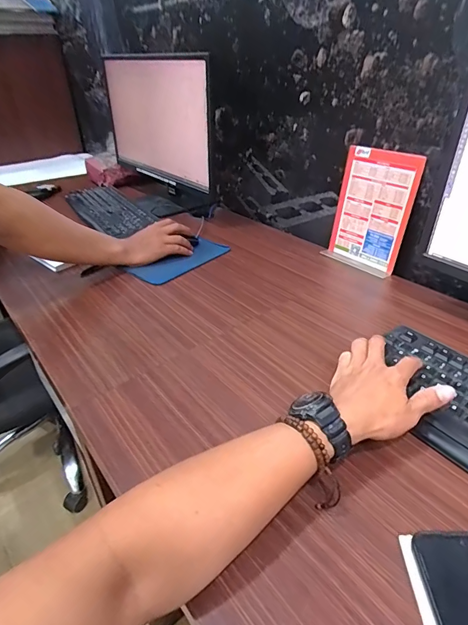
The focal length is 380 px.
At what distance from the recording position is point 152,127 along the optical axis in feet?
3.44

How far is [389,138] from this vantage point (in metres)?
0.67

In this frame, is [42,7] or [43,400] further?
[42,7]

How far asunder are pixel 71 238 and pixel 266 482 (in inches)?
24.83

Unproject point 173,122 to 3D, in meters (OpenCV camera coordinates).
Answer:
(-0.164, -0.516, 1.024)

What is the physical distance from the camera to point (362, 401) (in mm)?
384

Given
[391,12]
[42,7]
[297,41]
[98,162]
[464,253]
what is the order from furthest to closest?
[42,7] → [98,162] → [297,41] → [391,12] → [464,253]

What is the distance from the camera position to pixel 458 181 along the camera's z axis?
0.51m

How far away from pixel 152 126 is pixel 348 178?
60.3cm

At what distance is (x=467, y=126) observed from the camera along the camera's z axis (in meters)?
0.48

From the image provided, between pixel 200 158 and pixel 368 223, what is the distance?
552 millimetres

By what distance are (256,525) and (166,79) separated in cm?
100.5

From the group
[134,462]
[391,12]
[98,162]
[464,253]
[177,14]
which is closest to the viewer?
[134,462]

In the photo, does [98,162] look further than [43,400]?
Yes

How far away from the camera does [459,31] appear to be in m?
0.54

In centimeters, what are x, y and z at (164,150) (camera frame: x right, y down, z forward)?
(-19.7, -45.9, 106.9)

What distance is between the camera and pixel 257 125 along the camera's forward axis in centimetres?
89.8

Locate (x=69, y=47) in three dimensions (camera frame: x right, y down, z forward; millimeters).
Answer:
(-709, -1142, 1621)

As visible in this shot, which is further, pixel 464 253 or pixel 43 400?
pixel 43 400

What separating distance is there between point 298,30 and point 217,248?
0.44 meters

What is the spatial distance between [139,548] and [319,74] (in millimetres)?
808

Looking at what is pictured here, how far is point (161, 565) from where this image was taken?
0.877 ft

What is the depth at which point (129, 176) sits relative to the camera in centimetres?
125.7
